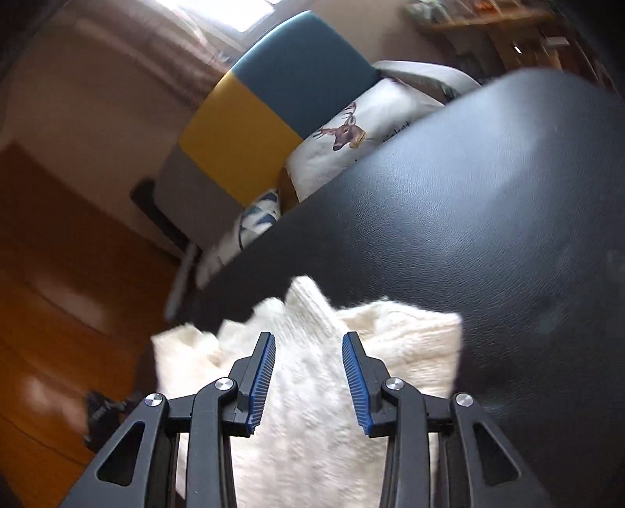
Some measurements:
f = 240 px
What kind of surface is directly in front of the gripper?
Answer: A smooth black leather-like surface
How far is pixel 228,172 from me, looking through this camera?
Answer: roughly 0.897 meters
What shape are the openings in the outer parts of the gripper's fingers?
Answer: They are roughly triangular with rounded corners.
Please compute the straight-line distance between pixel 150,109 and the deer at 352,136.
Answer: roughly 1.035 meters
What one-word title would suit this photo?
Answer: Indoors
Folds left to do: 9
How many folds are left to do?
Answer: 9 folds
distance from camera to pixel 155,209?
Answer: roughly 1.101 meters
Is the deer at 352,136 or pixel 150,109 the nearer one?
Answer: the deer at 352,136
